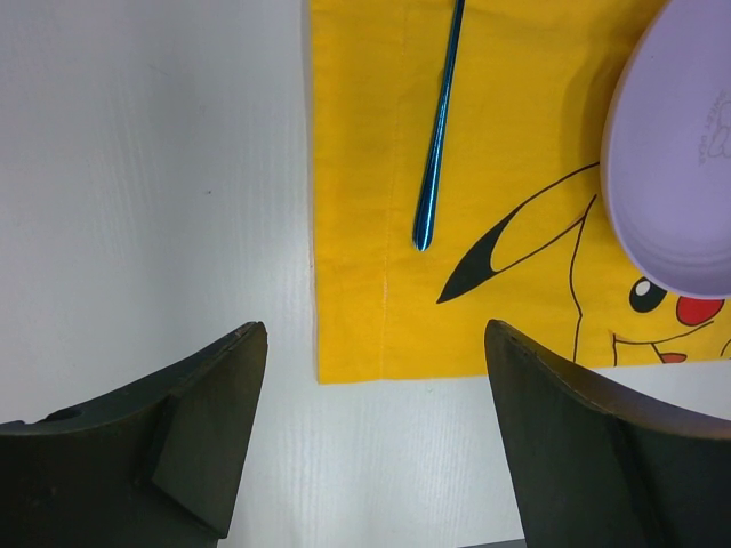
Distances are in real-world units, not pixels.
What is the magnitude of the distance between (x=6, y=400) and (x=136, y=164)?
0.162 m

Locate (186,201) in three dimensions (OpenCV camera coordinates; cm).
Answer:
(-9.3, -3.7, 22.5)

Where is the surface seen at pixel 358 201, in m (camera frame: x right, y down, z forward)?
(-0.007, -0.039, 0.238)

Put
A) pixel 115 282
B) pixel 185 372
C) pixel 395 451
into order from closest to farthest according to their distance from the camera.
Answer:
pixel 185 372 < pixel 115 282 < pixel 395 451

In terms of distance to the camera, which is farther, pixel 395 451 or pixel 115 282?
pixel 395 451

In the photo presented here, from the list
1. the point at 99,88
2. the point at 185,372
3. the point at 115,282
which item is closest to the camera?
the point at 185,372

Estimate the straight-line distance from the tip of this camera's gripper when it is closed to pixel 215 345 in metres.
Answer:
0.052

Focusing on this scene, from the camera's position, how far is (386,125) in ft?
0.737

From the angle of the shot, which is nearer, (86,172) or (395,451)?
(86,172)

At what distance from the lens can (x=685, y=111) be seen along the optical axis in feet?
0.799

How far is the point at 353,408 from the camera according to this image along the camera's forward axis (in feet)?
0.966

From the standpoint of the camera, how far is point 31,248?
22.2 cm

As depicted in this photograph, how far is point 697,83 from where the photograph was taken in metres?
0.238

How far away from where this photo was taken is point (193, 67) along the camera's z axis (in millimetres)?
202

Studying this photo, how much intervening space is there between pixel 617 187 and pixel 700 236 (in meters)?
0.082

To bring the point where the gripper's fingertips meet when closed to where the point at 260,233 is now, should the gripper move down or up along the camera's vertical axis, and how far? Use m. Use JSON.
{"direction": "up", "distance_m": 0.041}

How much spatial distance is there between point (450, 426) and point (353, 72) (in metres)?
0.238

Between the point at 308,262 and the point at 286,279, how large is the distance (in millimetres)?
16

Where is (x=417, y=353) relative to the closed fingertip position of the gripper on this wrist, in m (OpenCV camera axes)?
(0.028, 0.031, 0.135)

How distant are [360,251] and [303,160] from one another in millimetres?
58

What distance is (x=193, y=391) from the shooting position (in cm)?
9.1

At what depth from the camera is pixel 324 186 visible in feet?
0.763

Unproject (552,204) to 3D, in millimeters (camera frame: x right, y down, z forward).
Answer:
(105, -41, 257)

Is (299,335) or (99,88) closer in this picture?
(99,88)

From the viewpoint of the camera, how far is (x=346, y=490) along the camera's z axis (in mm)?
324

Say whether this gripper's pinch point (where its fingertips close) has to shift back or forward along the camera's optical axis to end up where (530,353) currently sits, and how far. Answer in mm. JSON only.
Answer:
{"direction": "back", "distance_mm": 40}

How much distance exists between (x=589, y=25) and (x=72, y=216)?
275 millimetres
